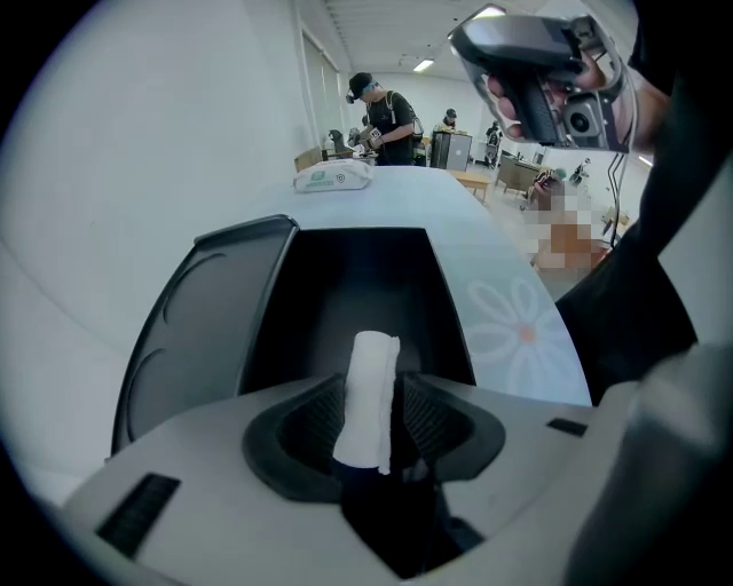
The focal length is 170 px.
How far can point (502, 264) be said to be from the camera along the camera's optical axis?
200 mm

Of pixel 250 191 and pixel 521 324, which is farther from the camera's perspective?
pixel 250 191

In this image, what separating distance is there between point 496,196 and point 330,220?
301.6 cm

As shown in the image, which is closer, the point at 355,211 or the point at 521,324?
the point at 521,324

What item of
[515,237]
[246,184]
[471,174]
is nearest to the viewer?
[246,184]

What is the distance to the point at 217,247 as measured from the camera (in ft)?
0.497

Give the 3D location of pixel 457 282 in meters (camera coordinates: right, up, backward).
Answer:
(0.102, 0.010, -0.186)

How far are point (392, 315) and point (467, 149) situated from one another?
288.2cm

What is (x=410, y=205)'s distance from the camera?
0.307 m

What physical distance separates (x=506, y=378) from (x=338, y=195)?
1.390 ft

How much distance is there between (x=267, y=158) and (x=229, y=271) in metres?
0.994

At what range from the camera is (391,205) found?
1.017 feet

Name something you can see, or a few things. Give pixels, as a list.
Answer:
- roll [369,396]

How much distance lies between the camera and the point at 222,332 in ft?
0.303

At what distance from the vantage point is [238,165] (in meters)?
0.521

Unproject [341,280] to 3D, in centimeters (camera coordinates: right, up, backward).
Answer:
(-3.0, 1.1, -19.0)

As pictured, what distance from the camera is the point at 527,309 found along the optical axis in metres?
0.157

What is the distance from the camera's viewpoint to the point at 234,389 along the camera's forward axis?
71 millimetres
